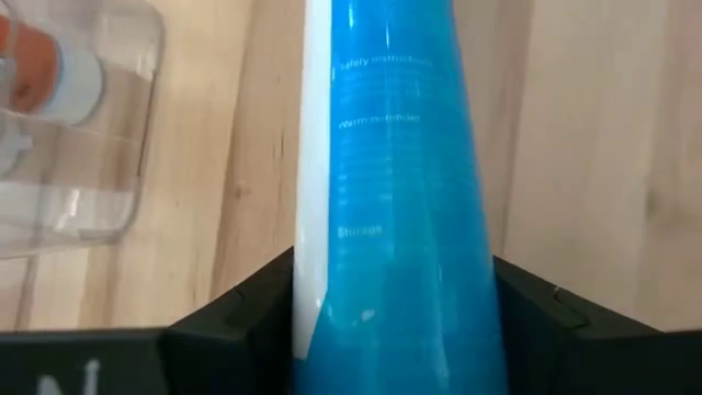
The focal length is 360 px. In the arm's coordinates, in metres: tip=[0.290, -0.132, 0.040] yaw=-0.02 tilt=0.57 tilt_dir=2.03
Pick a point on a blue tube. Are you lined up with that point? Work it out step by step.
Blue tube: pixel (406, 340)
Where the gripper would land: (386, 262)
Error right in the image ≈ 0.012 m
Error up in the image ≈ -0.013 m
Image right, in the arm's axes = (cos(yaw), sin(yaw)) = (cos(-0.02), sin(-0.02)) = (1.000, -0.020)
Image up, in the arm's axes = (-sin(yaw), cos(yaw)) = (0.020, 1.000)
Move = error right × image right + error up × image up = 0.012 × (1.000, -0.020) + (-0.013) × (0.020, 1.000) = (0.012, -0.013) m
New position = tip + move = (0.290, -0.132) + (0.012, -0.013) = (0.302, -0.145) m
Distance to move = √(0.012² + (-0.013)²) = 0.018 m
Lined up (within 0.02 m)? 0.018 < 0.02, so yes
